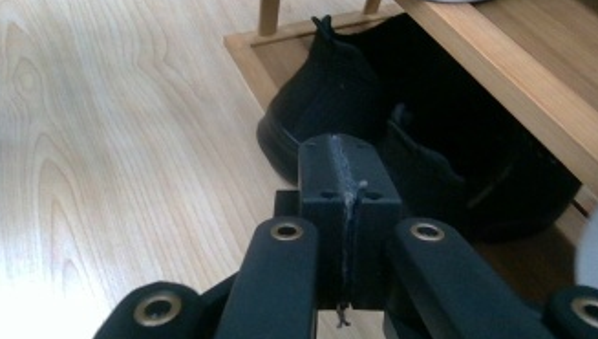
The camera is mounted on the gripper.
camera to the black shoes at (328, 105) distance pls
Approx. 0.26 meters.
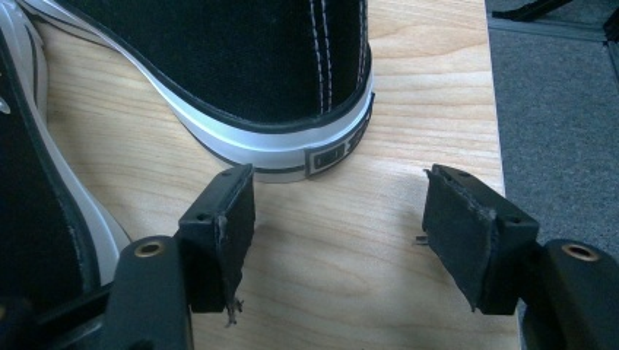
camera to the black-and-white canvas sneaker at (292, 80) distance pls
Approx. 0.08 meters.
